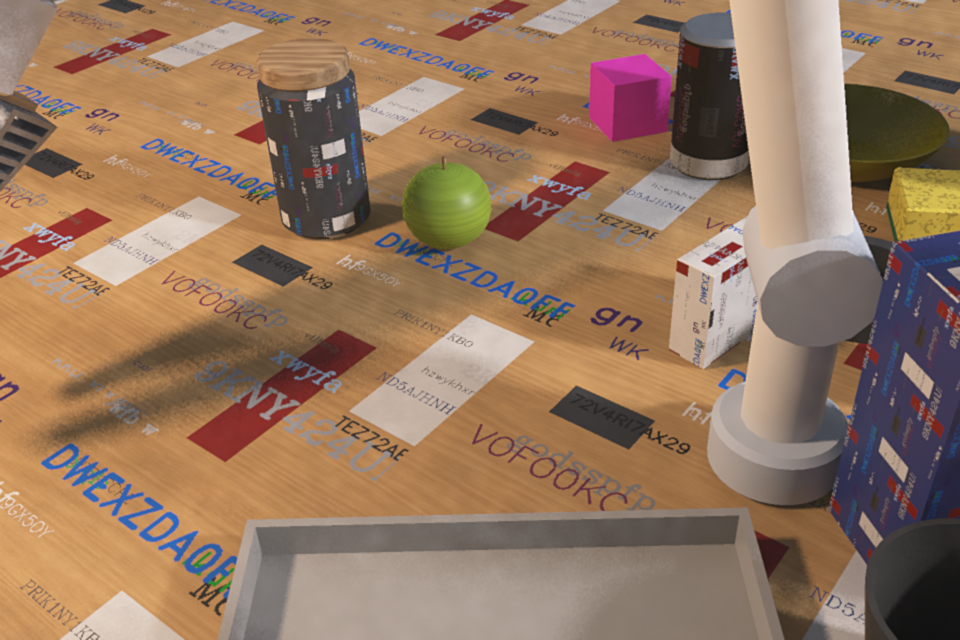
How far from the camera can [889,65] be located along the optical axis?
40.31 inches

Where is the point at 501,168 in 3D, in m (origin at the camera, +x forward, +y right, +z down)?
(0.883, 0.019, -0.131)

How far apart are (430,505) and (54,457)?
0.23m

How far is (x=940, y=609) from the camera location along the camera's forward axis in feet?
1.52

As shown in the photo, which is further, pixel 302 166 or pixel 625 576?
pixel 302 166

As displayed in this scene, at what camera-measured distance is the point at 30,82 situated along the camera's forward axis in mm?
1075

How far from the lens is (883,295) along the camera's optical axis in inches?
18.37

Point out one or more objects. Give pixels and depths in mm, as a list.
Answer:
- jar (314,137): 742 mm
- can (708,102): 808 mm

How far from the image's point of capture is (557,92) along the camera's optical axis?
3.292 feet

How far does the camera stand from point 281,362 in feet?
2.23

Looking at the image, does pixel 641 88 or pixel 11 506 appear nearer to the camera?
pixel 11 506

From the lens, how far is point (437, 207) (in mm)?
741

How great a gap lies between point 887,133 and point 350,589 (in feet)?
2.06

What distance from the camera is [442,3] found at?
3.997 ft

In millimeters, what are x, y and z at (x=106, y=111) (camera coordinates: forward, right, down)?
(1009, -370, -207)

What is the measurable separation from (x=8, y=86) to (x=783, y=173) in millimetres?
400

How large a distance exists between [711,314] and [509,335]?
0.14 metres
